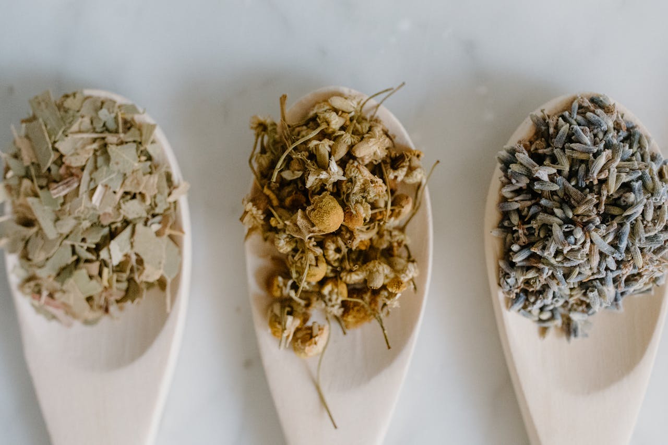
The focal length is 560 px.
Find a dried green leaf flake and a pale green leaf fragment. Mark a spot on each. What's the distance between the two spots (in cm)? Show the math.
Dried green leaf flake: at (40, 142), depth ≈ 16.1 cm
Pale green leaf fragment: at (149, 252), depth ≈ 16.6 cm
Difference in the image plane ≈ 4.3 cm
Depth difference = 16.6 − 16.1 = 0.5 cm
Straight-line distance = √(difference in the image plane² + depth difference²) = √(4.3² + 0.5²) = 4.3 cm
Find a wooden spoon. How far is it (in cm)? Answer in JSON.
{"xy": [350, 354], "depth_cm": 17.3}
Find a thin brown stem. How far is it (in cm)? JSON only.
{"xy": [318, 378], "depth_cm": 17.2}
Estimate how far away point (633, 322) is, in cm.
17.4
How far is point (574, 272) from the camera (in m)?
0.157
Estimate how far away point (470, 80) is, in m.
0.183
